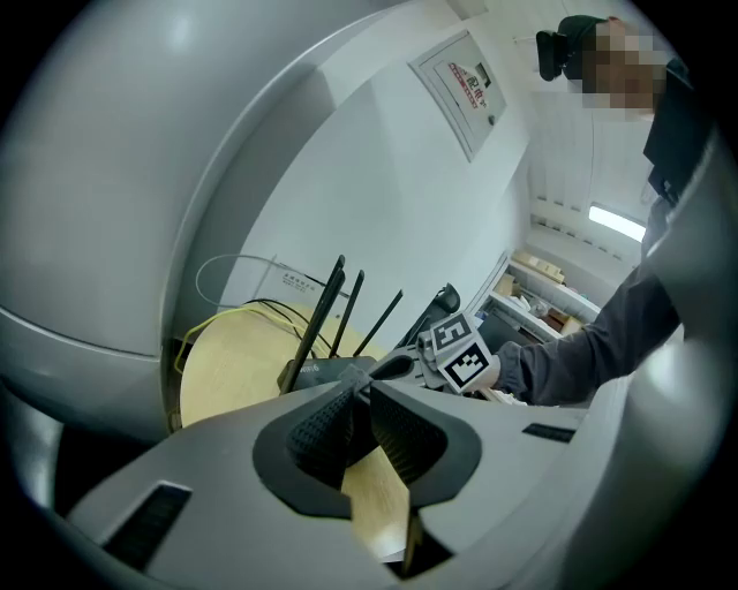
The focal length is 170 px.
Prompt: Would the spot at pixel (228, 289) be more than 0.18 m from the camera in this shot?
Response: Yes.

